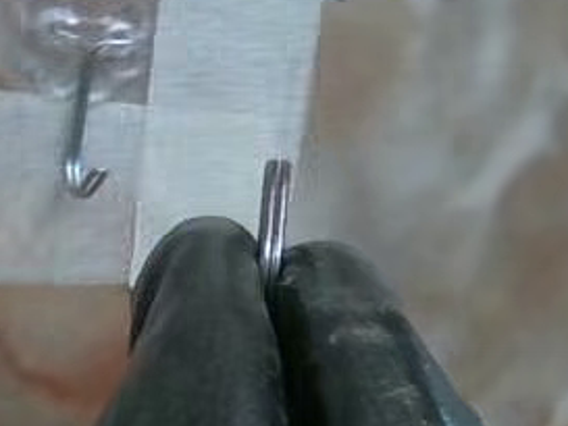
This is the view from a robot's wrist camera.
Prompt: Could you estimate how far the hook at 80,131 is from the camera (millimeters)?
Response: Approx. 147mm.

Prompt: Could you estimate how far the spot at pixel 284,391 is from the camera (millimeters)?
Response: Approx. 72mm.

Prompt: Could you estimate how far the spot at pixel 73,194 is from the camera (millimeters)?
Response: Approx. 150mm.

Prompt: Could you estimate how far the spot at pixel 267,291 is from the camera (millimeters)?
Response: Approx. 86mm.

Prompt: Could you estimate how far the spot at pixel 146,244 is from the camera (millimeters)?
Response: Approx. 160mm.

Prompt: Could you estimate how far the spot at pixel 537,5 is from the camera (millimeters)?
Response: Approx. 188mm.

